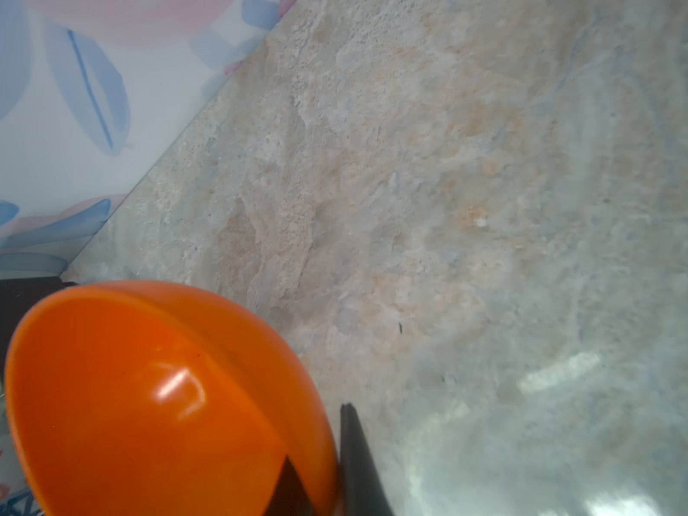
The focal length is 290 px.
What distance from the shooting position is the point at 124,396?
0.350 ft

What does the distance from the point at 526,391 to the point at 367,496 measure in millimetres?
107

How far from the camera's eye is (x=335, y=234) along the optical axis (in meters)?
0.164

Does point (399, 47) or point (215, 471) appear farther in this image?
point (399, 47)

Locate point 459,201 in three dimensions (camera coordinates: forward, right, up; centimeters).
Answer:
(14.2, 5.5, 2.5)

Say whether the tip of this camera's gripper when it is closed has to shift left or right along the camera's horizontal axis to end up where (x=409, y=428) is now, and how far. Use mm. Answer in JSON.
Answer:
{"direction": "right", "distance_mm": 40}

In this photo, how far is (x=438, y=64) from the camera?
0.472 feet

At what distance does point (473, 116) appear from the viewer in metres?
0.139

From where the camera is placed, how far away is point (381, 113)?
0.504ft

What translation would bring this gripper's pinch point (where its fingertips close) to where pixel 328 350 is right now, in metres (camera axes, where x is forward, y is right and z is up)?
(0.072, -0.003, 0.001)

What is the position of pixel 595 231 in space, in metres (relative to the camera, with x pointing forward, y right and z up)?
(0.126, 0.103, 0.010)

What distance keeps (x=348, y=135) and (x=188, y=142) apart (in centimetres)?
12.0

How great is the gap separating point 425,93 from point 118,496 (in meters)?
0.207

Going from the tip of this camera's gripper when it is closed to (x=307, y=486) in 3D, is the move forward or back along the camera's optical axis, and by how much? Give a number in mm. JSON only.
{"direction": "back", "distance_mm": 35}

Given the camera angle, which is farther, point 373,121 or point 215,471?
point 373,121

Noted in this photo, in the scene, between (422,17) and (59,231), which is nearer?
(422,17)

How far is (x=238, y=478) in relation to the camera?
107 mm

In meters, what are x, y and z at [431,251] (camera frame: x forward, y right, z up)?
(0.147, 0.043, 0.003)

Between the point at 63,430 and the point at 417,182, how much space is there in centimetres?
17.3

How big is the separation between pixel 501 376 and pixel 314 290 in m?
0.101

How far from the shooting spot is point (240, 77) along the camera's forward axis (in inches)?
7.22

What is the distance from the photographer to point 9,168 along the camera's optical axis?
0.173 metres

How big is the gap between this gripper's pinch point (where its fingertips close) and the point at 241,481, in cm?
4.4

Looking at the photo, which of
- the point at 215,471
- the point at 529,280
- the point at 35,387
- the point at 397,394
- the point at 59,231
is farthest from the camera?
the point at 59,231

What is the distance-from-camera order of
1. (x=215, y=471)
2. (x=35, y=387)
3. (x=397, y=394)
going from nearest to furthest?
(x=35, y=387) < (x=215, y=471) < (x=397, y=394)

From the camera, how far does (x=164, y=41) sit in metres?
0.161

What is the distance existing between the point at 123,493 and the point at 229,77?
211 mm
